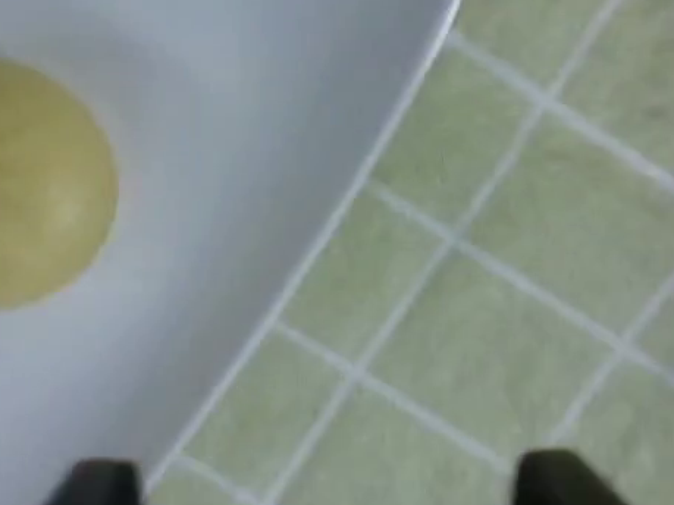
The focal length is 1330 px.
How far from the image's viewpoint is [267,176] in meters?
0.298

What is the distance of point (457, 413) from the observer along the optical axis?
319 millimetres

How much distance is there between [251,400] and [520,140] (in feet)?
0.288

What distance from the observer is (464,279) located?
31.4cm

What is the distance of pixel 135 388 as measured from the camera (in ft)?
0.999

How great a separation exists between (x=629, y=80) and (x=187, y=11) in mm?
102

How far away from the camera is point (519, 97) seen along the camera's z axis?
30.8cm

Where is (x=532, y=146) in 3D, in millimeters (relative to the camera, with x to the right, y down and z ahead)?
(45, -25, 310)

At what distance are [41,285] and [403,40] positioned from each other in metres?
0.092

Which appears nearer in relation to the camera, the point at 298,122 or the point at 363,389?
the point at 298,122

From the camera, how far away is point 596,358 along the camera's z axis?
318mm

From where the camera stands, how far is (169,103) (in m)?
0.299

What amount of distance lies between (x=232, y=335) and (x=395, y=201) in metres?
0.050

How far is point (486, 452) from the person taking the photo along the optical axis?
320 mm

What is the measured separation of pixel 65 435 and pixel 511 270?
4.37 inches

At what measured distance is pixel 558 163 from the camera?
1.020ft

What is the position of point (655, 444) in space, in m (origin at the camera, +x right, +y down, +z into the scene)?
(0.075, 0.045, 0.322)

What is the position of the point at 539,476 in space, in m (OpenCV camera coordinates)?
(0.017, 0.018, 0.111)

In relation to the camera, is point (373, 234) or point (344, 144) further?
point (373, 234)
